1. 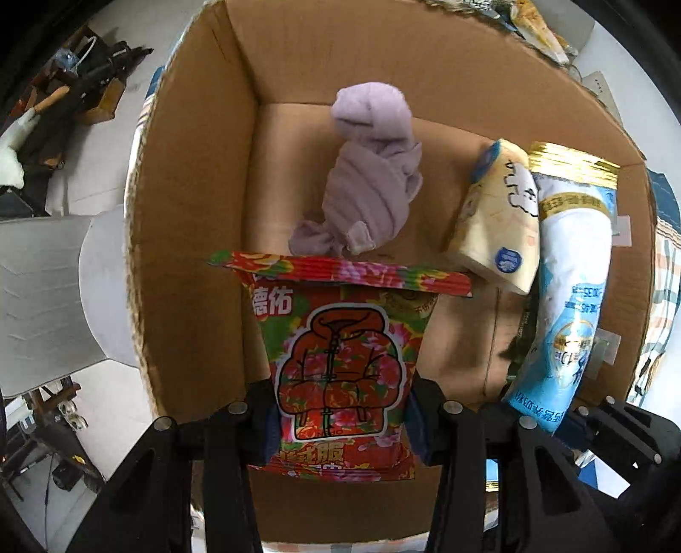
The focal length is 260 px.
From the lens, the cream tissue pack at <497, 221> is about 5.5 in away.
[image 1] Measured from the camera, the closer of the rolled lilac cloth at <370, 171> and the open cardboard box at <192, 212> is the open cardboard box.
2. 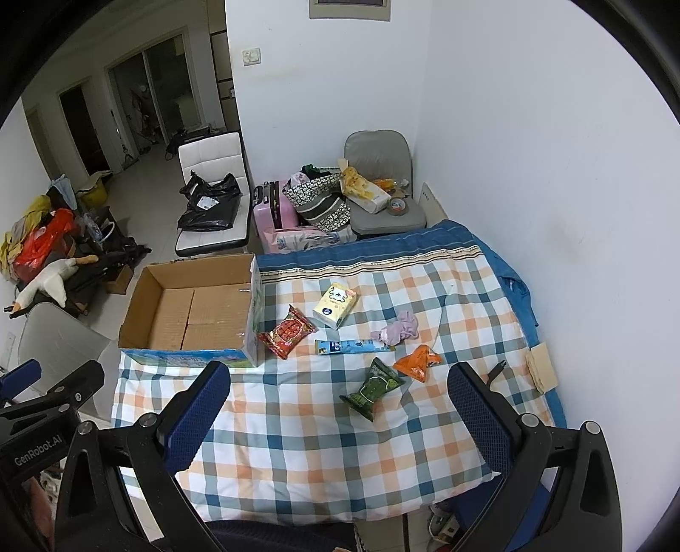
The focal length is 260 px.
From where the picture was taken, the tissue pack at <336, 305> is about 24.0 in away.
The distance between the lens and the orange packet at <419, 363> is 20.8 in.
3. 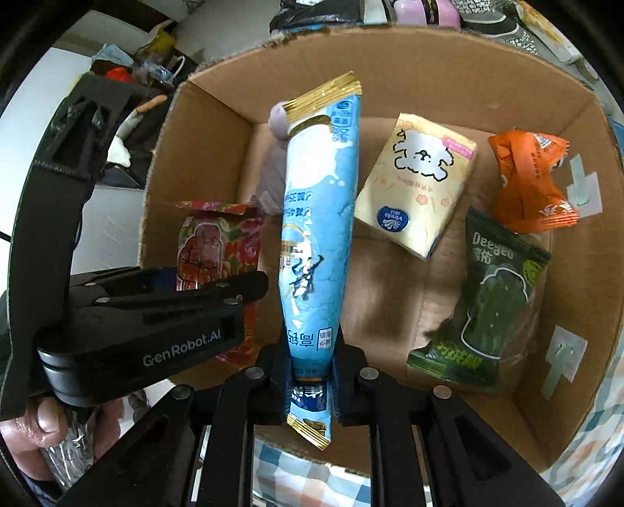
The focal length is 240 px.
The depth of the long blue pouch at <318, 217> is 3.1 in.
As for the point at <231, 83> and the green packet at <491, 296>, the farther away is the point at <231, 83>.
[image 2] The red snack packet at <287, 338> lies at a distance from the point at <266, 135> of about 48.2 in.
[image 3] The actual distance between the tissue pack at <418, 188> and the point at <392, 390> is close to 4.9 in.
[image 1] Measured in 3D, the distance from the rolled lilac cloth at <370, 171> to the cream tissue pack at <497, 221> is 3.4 in.
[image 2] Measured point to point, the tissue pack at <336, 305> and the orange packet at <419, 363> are 9.1 in apart.
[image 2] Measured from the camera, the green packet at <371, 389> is 19.5 in away.
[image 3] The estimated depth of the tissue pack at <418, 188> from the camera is 5.6 in.
